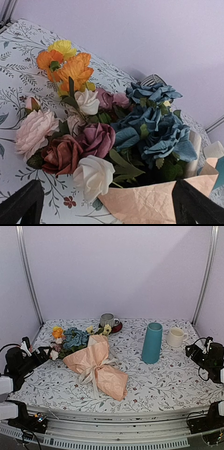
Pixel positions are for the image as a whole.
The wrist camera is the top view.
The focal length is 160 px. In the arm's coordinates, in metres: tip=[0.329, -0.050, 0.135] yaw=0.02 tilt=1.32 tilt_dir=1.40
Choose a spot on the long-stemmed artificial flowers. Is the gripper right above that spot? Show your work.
Long-stemmed artificial flowers: at (100, 135)
Going straight down, the gripper lands at: (47, 210)
Error right in the picture ~ 0.017 m
Error up in the picture ~ 0.076 m
Picture right, in the arm's axes = (cos(yaw), sin(yaw)) = (cos(0.02), sin(0.02)) = (1.000, 0.020)
Picture up, in the arm's axes = (-sin(yaw), cos(yaw)) = (-0.020, 1.000)
Move = error right * picture right + error up * picture up = 0.017 * (1.000, 0.020) + 0.076 * (-0.020, 1.000) = (0.015, 0.076) m
Target = tip + move = (0.329, -0.050) + (0.015, 0.076) = (0.344, 0.026) m
Distance to move = sqrt(0.015**2 + 0.076**2) = 0.077 m
Lined up (within 0.02 m)? 0.077 >= 0.02, so no
